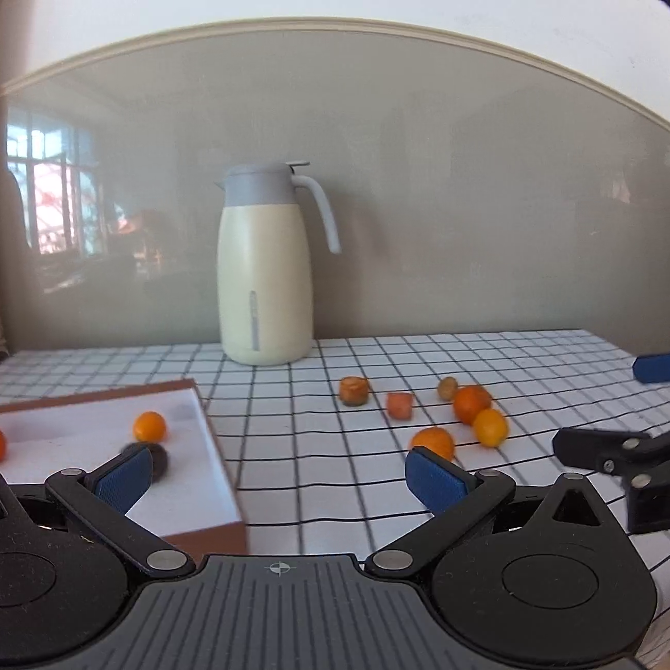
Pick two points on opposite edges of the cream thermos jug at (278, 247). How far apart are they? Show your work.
Physical size: about 27.5 cm
Edge pixels: (276, 163), (281, 364)
Size in the image = sqrt((281 - 276)^2 + (364 - 163)^2) = 201 px
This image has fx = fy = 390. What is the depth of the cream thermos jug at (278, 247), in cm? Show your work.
Depth = focal length * physical size / size in the image = 390 * 27.5 / 201 = 53.4 cm
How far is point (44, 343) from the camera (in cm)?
68.6
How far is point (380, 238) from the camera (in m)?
0.620
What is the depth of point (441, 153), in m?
0.566
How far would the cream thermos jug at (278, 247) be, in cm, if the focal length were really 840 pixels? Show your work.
Depth = focal length * physical size / size in the image = 840 * 27.5 / 201 = 114.9 cm
